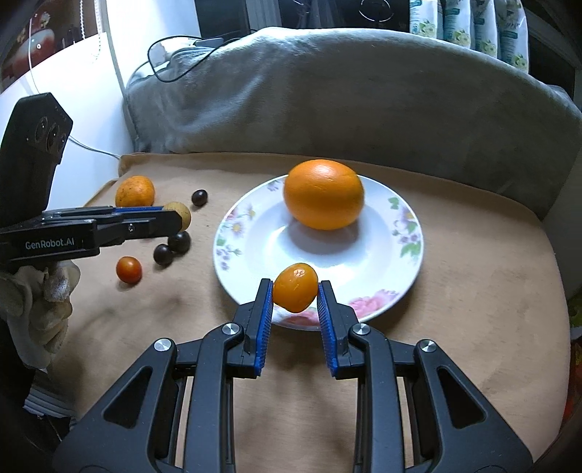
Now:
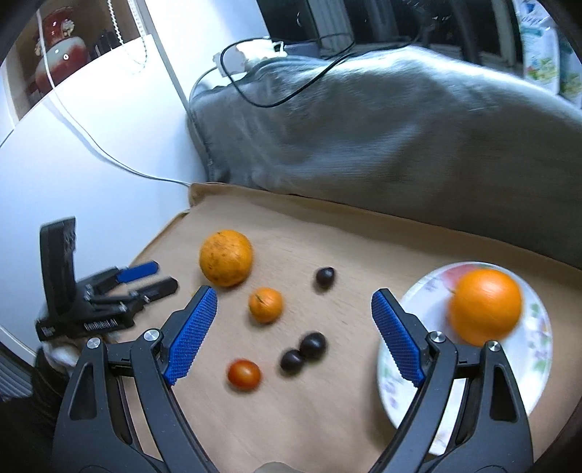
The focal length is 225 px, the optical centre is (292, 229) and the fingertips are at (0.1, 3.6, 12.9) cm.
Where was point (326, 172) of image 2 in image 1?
[207, 124]
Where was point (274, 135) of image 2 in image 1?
[177, 104]
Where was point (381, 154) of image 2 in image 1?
[239, 102]
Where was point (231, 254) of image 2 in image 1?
[136, 187]
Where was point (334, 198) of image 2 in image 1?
[217, 147]
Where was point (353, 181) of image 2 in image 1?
[224, 127]
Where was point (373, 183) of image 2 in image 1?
[237, 125]
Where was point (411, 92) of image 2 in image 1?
[257, 55]
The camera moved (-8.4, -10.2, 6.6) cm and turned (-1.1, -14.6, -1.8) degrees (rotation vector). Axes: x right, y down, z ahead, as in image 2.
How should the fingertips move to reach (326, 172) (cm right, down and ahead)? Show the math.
In image 1: (207, 124)
Lens distortion: too large to triangulate
Estimated depth ≈ 25.1 cm
Right of the camera ≈ 3.9 cm
Down from the camera ≈ -6.6 cm
From the fingertips = (right, down, depth) − fingertips = (3.9, -6.6, 25.1) − (0.1, 3.6, 12.9) = (3.8, -10.2, 12.2) cm
Between the fingers? no
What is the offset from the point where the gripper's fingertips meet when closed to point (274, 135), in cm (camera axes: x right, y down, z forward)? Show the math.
In image 1: (177, 104)
Lens distortion: too large to triangulate
Estimated depth ≈ 27.0 cm
Right of the camera ≈ -2.3 cm
Down from the camera ≈ -12.1 cm
From the fingertips = (right, down, depth) − fingertips = (-2.3, -12.1, 27.0) − (0.1, 3.6, 12.9) = (-2.4, -15.7, 14.1) cm
Between the fingers? no
